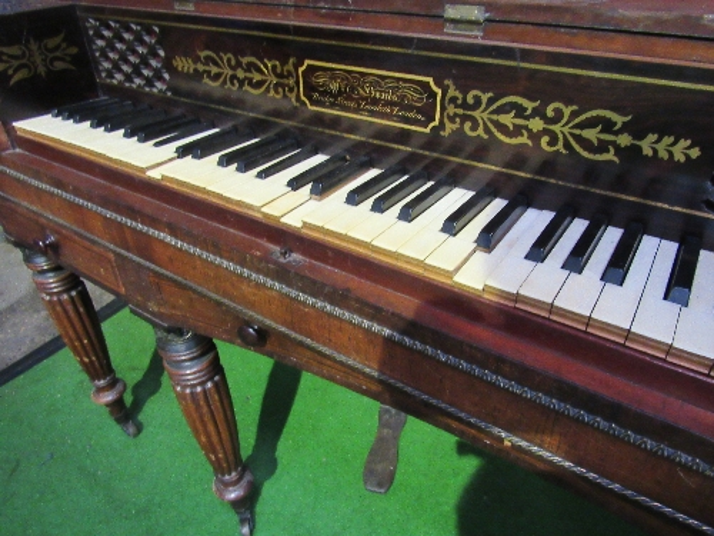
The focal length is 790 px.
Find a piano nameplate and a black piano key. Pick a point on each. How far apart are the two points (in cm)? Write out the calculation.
Piano nameplate: at (371, 95), depth ≈ 116.5 cm
Black piano key: at (683, 270), depth ≈ 94.0 cm
Offset across the image ≈ 44.9 cm
Depth offset = 116.5 − 94.0 = 22.5 cm
Straight-line distance = √(offset across the image² + depth offset²) = √(44.9² + 22.5²) = 50.2 cm
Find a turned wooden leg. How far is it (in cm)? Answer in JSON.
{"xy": [80, 332], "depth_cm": 172.2}
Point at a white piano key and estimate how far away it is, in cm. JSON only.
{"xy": [656, 308], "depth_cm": 90.2}
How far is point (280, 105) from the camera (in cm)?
128.4
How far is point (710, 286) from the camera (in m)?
0.930
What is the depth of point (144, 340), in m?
2.278
